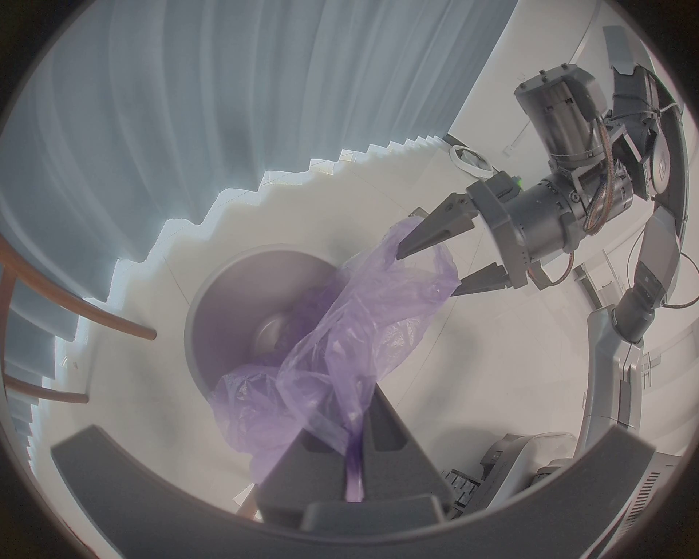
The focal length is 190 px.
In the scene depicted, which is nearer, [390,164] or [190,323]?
[190,323]

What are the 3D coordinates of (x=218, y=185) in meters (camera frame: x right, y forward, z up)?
(-0.423, 0.498, 0.310)

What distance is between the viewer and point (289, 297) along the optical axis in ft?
1.182

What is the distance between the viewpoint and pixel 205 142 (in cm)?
36.2

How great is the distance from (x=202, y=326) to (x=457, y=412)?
2.029ft

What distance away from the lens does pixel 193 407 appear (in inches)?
11.40

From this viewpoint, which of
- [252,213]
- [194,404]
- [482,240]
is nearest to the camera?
[194,404]

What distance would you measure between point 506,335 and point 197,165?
115.3 centimetres

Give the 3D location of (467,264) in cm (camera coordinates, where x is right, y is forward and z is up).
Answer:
(48.2, 69.2, 6.3)

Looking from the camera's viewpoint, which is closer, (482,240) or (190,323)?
(190,323)

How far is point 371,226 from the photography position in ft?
2.135

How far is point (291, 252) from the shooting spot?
25.7cm

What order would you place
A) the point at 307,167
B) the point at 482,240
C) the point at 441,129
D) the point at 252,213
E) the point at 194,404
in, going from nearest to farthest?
the point at 194,404, the point at 252,213, the point at 307,167, the point at 482,240, the point at 441,129

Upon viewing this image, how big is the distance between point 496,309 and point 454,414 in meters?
0.441

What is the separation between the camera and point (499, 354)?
21.13 inches

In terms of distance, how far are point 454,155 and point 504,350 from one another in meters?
1.486

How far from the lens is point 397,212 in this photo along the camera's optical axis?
72.4 cm

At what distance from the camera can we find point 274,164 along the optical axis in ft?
1.964

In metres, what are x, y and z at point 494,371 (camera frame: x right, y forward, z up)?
(0.494, 0.504, -0.308)

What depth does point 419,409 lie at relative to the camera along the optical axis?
407 mm

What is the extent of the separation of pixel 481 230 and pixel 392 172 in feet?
1.820

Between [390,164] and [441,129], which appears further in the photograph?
[441,129]

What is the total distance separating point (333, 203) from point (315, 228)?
0.478 ft
